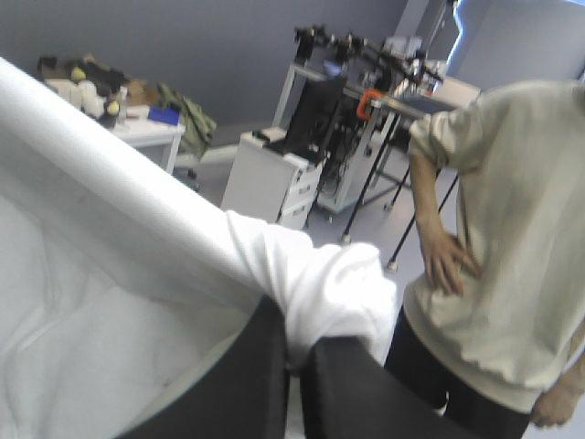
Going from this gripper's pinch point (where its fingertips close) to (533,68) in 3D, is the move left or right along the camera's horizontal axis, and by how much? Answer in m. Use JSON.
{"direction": "right", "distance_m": 2.197}

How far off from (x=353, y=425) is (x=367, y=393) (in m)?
0.010

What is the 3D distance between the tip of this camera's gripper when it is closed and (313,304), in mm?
30

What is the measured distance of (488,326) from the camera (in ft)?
2.701

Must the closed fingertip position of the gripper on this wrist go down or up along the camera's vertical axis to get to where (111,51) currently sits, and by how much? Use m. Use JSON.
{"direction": "up", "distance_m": 0.777}

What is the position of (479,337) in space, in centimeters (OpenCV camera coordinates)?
(34.4, 25.6, 83.4)

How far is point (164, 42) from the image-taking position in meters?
2.546

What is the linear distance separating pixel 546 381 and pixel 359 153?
2017 millimetres

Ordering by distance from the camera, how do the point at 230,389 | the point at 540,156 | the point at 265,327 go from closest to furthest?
the point at 230,389, the point at 265,327, the point at 540,156

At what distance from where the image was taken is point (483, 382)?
849 mm

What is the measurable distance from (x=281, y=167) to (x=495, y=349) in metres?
1.438

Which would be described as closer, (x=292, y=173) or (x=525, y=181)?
(x=525, y=181)

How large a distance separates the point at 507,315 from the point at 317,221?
2.080 m

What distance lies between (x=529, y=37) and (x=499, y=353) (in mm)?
4148

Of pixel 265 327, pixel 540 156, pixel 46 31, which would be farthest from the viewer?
pixel 46 31

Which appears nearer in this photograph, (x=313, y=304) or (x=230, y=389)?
(x=230, y=389)

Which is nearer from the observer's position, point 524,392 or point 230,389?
point 230,389

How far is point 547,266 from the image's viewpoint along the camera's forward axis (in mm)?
781

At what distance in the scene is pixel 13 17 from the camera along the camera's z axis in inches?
73.90

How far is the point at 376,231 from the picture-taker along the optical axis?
119.18 inches

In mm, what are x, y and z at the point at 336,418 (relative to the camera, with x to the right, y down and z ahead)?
(6, 31, 64)

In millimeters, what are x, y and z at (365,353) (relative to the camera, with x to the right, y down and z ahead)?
(14, 29, 85)

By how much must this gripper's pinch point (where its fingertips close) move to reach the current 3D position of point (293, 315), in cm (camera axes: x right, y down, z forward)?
(-0.1, -0.7, -2.4)

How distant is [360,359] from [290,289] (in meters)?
0.023

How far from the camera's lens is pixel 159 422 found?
62 millimetres

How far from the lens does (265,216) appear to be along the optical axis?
2249 mm

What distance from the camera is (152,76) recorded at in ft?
8.506
